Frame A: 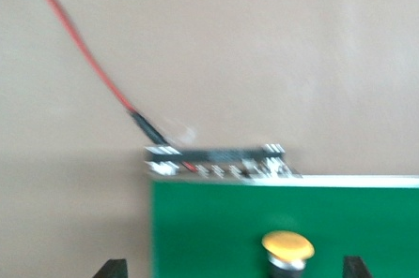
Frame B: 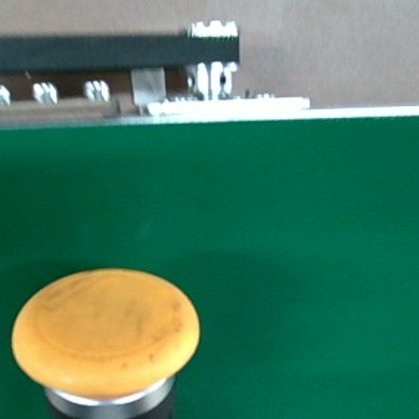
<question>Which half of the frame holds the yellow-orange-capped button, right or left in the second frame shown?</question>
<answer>Left.</answer>
